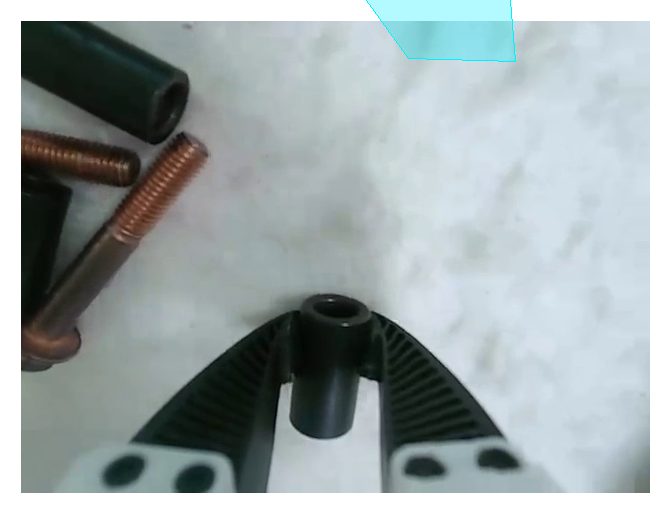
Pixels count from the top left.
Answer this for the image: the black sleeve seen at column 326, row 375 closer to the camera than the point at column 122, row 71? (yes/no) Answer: No
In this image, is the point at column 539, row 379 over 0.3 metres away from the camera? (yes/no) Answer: No
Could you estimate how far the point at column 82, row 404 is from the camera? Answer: Approx. 0.144 metres
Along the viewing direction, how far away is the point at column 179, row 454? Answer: Approx. 0.076 metres
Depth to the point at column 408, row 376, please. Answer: Approx. 0.102 metres
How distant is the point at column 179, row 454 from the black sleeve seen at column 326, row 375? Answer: Approx. 0.050 metres
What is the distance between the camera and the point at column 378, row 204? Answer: Approx. 0.125 metres
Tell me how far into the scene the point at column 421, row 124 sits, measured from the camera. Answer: Approx. 0.117 metres
